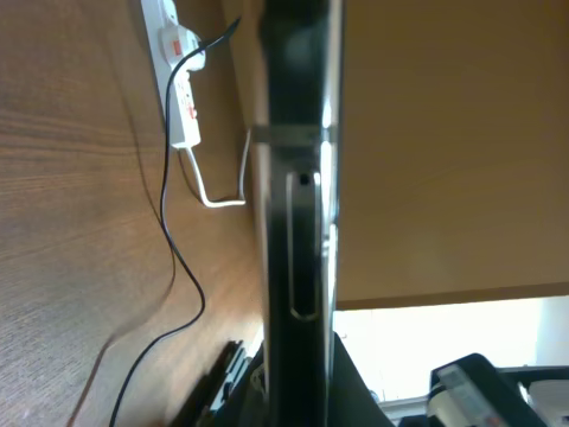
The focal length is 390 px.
### Pixel x=436, y=59 vs pixel x=176, y=160: is the first one farther from the camera?
yep

### Pixel x=53, y=203 vs pixel x=238, y=126: is the first one farther from the camera?
nope

### Pixel x=195, y=38 vs pixel x=397, y=300: is the first one farther from the camera?
nope

### From this vantage point, how far off is pixel x=408, y=274? Answer in a sentence.
The z-distance from the camera to pixel x=408, y=274 is 90.8 cm.

### Report the point-to-point distance between pixel x=408, y=274 and pixel x=436, y=59. Answer in a sentence.
A string stretched from pixel x=408, y=274 to pixel x=436, y=59 would measure 49.6 cm.

### Find the distance between pixel x=53, y=203 and pixel x=195, y=38. Answer in a sentence.
Measured point to point, pixel x=53, y=203 and pixel x=195, y=38 are 31.3 cm apart.

